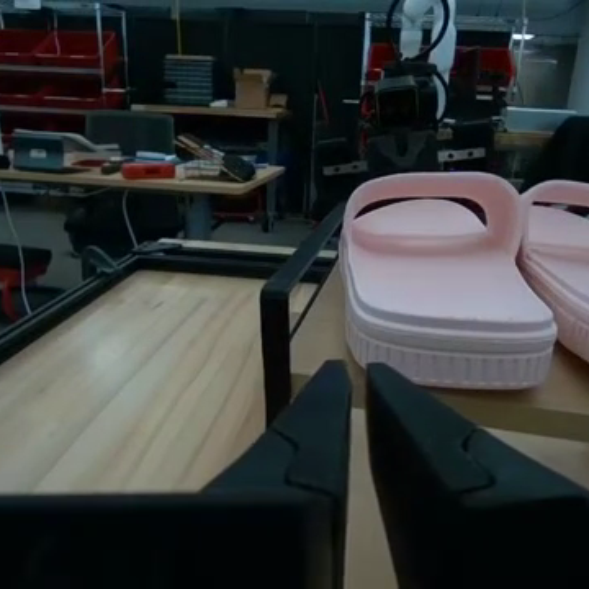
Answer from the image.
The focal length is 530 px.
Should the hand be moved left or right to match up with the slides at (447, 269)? Confirmed: right.
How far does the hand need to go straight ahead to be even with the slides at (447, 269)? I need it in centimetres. 13.8 centimetres from the fingertips.
